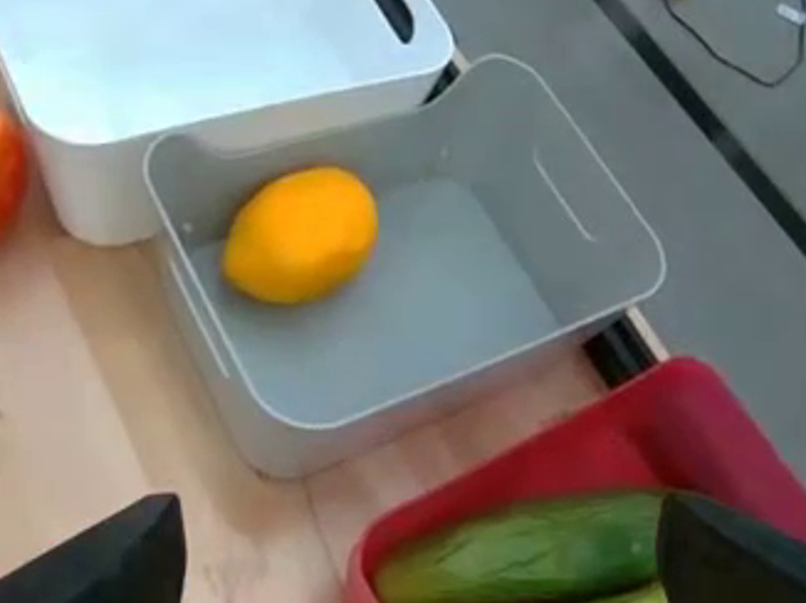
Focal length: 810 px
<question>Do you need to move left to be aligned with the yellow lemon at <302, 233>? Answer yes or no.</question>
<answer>yes</answer>
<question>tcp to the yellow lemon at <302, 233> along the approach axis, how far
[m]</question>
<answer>0.255 metres</answer>
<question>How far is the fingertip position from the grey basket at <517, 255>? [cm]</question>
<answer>33.8 centimetres</answer>
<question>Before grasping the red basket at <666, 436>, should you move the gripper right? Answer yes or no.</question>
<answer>yes</answer>
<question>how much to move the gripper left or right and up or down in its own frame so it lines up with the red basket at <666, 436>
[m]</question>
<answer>0.136 metres to the right, 0.092 metres down</answer>
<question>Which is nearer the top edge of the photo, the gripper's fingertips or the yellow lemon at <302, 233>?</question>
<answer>the yellow lemon at <302, 233></answer>
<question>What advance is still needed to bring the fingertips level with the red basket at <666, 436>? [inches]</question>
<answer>9.7 inches</answer>
